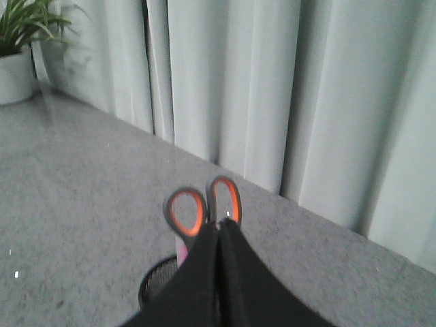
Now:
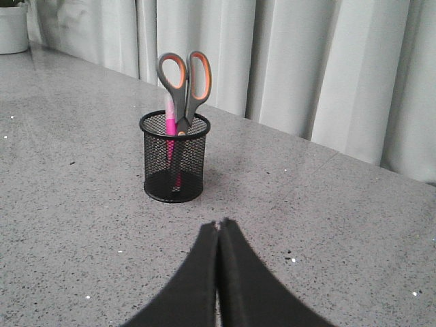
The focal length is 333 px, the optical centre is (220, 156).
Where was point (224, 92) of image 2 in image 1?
[253, 164]
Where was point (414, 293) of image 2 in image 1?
out of view
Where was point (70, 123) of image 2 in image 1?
[66, 225]
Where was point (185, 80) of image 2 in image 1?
[204, 218]
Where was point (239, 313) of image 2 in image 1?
on the gripper
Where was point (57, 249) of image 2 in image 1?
out of view
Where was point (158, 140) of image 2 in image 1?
out of view
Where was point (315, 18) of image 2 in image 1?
[377, 91]
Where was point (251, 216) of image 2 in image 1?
out of view
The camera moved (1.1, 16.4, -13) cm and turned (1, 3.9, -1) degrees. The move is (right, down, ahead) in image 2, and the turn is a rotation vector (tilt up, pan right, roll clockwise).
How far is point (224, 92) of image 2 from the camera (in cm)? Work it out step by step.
In image 1: (253, 164)
Lens distortion: small
With the camera's turn undone = (253, 164) rotated by (-1, -3.9, 1) degrees = (230, 170)
Disparity in y = 170 - 92 = 78 px
Pixels from centre = 170 - 156 = 14 px
Depth = (focal length · move down - pixels from centre · move ahead) / disparity = (333 · 16.4 - 14 · (-13)) / 78 = (5461.2 - (-182)) / 78 = 5643.2 / 78 = 72.3 cm
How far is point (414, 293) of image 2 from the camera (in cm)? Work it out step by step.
In image 1: out of view, so can't triangulate
Estimated depth ≈ 33.5 cm
